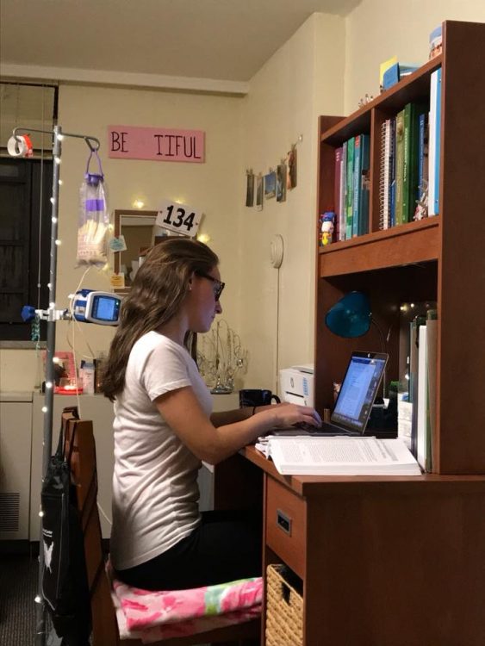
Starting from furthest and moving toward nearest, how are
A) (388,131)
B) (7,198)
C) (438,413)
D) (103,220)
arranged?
1. (7,198)
2. (103,220)
3. (388,131)
4. (438,413)

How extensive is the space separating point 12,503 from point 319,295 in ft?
7.10

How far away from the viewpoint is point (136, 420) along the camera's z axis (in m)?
1.74

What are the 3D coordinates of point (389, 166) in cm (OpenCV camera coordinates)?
(35, -38, 177)

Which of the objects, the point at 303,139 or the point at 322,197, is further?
the point at 303,139

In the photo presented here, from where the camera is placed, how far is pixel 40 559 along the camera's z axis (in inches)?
92.2

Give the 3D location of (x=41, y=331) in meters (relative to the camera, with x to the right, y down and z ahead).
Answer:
(-1.10, 0.04, 4.02)

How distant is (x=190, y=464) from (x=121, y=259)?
7.76 ft

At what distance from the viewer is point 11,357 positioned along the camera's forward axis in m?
3.94

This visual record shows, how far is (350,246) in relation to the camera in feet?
6.25

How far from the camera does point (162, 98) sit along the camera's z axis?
4062 mm

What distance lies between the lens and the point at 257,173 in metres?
3.88

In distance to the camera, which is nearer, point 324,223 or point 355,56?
point 324,223

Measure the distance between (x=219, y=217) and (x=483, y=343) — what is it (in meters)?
2.84

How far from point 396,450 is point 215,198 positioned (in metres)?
2.82

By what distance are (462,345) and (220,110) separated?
3.04 metres

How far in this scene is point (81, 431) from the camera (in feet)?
5.20

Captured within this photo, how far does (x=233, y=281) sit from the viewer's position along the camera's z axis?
4.16 meters

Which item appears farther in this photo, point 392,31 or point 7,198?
point 7,198

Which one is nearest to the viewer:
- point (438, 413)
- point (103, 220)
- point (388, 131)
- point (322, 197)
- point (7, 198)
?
point (438, 413)

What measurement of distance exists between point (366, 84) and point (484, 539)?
2090 millimetres

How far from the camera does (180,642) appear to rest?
1626 mm

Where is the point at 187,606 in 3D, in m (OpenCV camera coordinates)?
(-0.12, 0.62, 1.60)
